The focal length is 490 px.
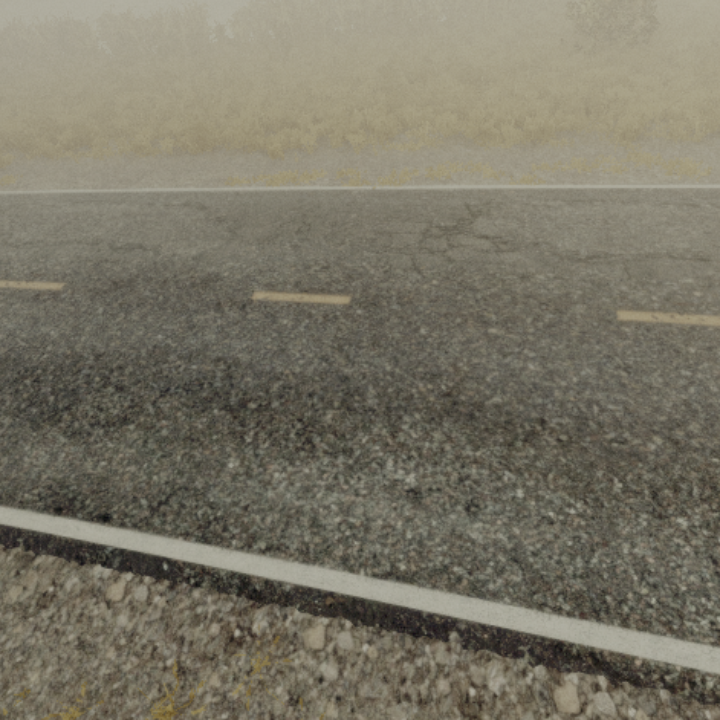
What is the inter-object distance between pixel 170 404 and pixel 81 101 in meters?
16.3

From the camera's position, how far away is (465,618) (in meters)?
4.19

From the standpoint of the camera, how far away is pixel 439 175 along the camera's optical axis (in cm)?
967

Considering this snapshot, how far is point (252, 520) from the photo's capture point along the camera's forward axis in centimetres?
495

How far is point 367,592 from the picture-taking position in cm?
440

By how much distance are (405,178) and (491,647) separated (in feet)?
27.2

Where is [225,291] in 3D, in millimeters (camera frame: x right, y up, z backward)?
(-2070, 1085, -7438)

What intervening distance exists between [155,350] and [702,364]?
264 inches

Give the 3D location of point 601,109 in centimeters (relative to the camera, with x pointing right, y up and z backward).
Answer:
(576, 601, -1121)

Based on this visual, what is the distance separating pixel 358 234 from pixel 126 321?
12.8 feet

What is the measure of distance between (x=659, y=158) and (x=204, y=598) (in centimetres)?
1046

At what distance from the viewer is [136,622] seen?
15.1ft

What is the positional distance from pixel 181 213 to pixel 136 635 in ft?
24.7

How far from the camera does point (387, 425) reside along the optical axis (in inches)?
214

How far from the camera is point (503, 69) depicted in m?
13.2

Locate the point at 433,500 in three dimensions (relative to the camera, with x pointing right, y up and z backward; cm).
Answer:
(70, -132, -483)

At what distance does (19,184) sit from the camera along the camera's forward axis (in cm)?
1224

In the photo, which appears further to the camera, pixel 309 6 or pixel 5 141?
pixel 309 6

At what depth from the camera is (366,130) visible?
12.1 meters

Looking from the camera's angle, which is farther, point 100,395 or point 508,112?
point 508,112

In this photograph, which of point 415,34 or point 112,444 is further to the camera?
point 415,34

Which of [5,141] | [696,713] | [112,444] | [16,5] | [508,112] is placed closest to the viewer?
[696,713]

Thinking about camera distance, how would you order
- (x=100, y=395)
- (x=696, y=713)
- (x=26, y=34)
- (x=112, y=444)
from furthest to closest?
(x=26, y=34), (x=100, y=395), (x=112, y=444), (x=696, y=713)
